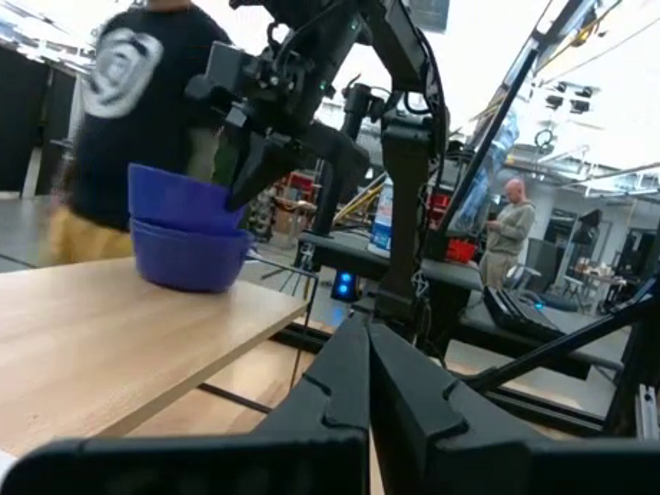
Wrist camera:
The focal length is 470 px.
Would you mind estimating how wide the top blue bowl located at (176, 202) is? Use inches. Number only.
1.9
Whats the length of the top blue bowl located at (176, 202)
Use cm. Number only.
10.6
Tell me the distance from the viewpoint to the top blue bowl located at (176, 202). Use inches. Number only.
16.7
